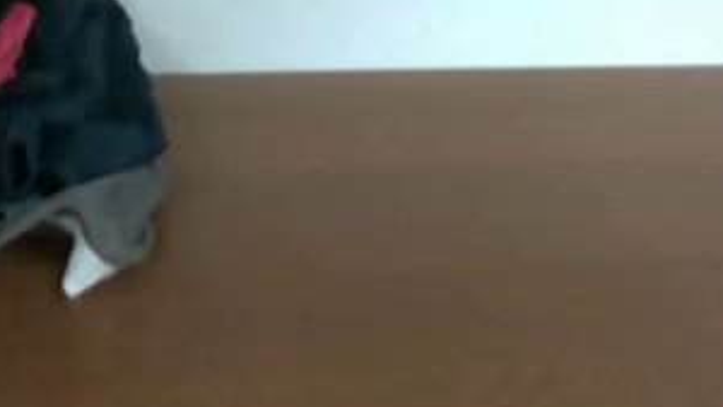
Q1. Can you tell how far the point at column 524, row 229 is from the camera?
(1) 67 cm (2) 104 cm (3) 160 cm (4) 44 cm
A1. (4)

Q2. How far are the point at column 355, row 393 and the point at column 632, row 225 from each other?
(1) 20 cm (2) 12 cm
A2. (1)

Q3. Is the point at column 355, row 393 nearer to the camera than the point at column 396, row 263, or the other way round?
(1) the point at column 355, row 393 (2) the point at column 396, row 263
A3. (1)

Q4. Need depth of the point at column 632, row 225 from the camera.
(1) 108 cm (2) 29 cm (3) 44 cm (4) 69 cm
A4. (3)

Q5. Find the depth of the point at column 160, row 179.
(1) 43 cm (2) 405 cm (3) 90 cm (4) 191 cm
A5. (1)

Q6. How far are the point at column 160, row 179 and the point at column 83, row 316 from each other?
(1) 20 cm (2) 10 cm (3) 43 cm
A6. (2)

